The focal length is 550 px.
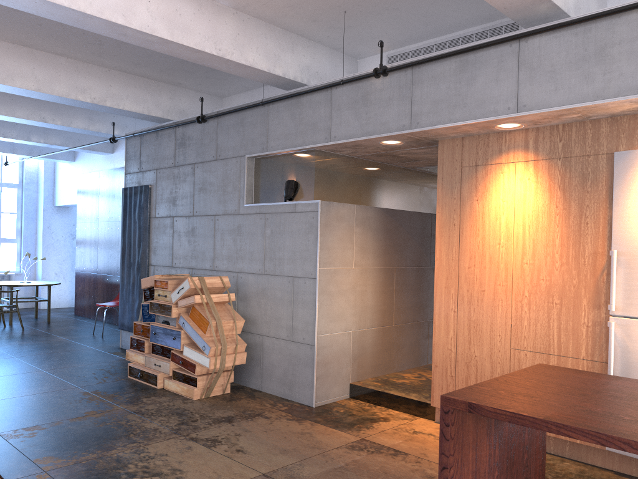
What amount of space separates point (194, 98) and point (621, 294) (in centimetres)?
657

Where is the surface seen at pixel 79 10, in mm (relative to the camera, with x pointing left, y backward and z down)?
(2076, -4351, -1896)

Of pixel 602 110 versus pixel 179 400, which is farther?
pixel 179 400

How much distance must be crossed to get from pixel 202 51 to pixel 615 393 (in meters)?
4.45

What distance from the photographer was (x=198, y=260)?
722 cm

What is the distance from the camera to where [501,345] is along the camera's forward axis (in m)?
4.83

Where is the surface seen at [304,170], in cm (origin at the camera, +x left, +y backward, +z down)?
(42, -602, -88)

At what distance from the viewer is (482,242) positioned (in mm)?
4971

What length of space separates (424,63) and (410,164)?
222 centimetres

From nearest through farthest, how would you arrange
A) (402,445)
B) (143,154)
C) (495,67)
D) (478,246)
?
1. (495,67)
2. (402,445)
3. (478,246)
4. (143,154)

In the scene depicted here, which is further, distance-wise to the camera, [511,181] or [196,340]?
[196,340]

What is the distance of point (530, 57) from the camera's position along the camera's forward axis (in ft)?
13.7

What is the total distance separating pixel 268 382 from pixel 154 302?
64.3 inches

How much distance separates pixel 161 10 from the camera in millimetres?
4854

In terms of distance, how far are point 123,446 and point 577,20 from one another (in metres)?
4.71

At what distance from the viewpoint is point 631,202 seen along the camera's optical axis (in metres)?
4.09

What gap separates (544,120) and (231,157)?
3796mm

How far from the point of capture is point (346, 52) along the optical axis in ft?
21.4

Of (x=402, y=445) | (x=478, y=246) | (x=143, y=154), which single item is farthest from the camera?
(x=143, y=154)

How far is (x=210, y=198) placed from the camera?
23.1 feet

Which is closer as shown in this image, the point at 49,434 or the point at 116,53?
the point at 49,434

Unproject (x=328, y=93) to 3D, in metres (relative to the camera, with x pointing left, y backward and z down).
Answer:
(0.14, -5.63, -1.62)

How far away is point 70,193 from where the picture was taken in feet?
41.9
